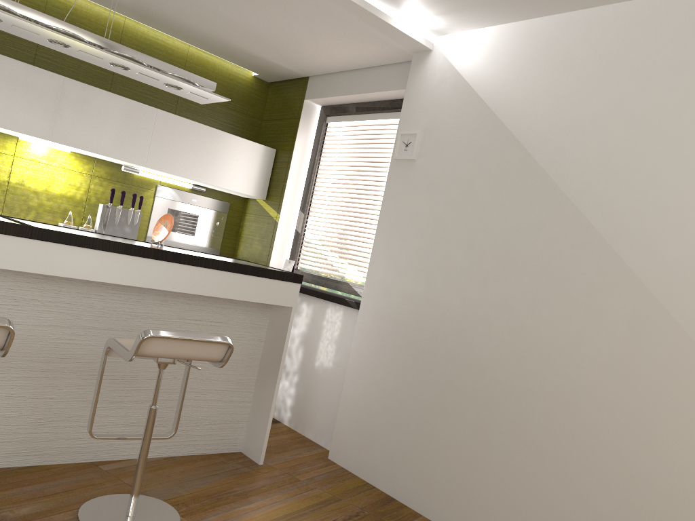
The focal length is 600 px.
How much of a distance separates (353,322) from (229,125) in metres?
2.14

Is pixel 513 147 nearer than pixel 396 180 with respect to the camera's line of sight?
Yes

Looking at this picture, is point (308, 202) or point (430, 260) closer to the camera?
point (430, 260)

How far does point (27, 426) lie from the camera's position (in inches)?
111

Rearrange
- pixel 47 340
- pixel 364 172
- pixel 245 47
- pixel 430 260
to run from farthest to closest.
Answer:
1. pixel 364 172
2. pixel 245 47
3. pixel 430 260
4. pixel 47 340

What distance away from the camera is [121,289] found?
304 centimetres

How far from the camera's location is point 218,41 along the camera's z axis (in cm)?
445

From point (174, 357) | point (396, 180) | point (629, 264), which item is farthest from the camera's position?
point (396, 180)

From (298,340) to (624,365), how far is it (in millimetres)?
2423

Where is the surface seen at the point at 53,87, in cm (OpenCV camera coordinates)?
(-189, -111, 387)

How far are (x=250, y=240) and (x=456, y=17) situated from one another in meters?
2.56

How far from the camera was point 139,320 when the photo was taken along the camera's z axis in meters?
3.12

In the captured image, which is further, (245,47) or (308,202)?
(308,202)

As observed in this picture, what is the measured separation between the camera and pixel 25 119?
3.79 meters

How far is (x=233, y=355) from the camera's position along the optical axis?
11.6ft

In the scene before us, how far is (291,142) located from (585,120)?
258 centimetres

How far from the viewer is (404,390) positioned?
350cm

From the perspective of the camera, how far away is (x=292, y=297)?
3.49 m

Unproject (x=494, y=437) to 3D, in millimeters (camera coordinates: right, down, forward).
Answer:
(737, 890, 3018)

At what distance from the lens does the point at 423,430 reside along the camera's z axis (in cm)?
335

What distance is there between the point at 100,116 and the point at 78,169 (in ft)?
1.63

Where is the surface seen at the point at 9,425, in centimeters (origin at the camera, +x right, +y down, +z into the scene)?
(-156, 76, 278)

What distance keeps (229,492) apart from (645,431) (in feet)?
6.46
